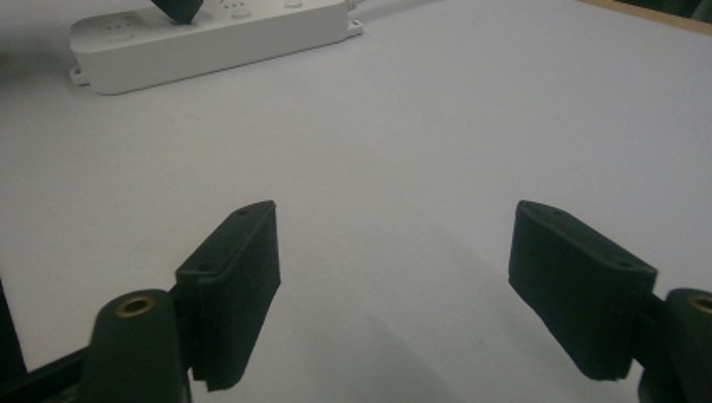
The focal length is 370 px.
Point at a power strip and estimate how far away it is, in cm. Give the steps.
Position in the image: (136, 51)
Edge pixels: (78, 59), (349, 17)
Span in the image = √((349 - 78)² + (59 - 17)²) = 274 px
Real span ≈ 19.6 cm
Depth = focal length · real span / span in the image = 370 · 19.6 / 274 = 26.5 cm
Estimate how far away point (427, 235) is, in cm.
17.0
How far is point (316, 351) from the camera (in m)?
0.133
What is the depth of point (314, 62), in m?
0.288
